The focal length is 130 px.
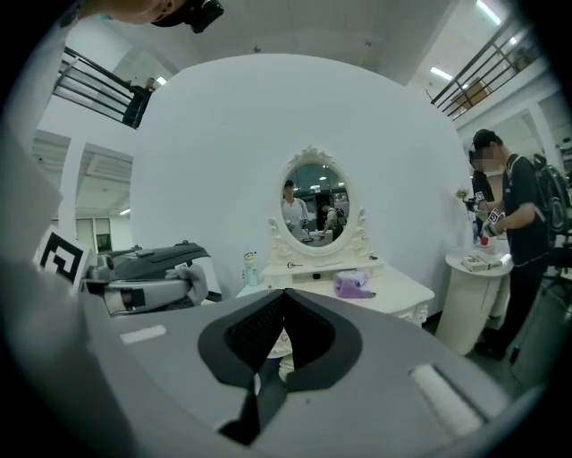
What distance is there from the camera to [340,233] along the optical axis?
86.0cm

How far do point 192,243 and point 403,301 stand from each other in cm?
121.7

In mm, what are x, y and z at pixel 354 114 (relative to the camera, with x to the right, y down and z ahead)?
(496, -821, 775)

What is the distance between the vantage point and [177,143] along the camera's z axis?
0.953 metres

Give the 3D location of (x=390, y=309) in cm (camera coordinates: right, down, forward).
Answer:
(40.7, 32.9, 41.0)

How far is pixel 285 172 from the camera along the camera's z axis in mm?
842

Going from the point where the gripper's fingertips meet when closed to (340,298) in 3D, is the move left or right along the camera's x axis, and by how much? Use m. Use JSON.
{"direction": "right", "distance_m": 0.248}

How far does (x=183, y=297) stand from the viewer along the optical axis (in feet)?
0.426

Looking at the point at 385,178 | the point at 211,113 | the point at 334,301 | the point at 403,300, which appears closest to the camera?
the point at 334,301

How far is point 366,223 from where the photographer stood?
31.68 inches

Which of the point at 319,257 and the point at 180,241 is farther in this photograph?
the point at 180,241

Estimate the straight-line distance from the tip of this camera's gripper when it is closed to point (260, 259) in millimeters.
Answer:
818

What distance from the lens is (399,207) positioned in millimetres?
772

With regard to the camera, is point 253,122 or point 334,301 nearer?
point 334,301

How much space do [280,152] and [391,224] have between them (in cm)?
89.0

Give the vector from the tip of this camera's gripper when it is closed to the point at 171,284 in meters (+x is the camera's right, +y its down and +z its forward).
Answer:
(-0.128, 0.015, 0.015)

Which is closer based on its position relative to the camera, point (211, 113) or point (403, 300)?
point (403, 300)

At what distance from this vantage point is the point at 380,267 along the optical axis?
0.692m

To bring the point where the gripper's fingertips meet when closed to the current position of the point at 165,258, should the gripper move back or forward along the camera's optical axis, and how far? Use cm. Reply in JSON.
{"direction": "forward", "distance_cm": 37.8}

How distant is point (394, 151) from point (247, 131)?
1090 mm

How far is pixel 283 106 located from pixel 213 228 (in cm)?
106.1

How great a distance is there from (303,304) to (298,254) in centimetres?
79.1

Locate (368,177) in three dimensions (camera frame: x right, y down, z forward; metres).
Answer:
(0.536, -0.319, 0.788)

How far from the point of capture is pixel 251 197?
0.876 metres

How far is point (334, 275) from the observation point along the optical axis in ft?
2.432

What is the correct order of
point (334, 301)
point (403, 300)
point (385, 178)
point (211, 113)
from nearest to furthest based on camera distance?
1. point (334, 301)
2. point (403, 300)
3. point (385, 178)
4. point (211, 113)

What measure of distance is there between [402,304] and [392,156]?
93.4 centimetres
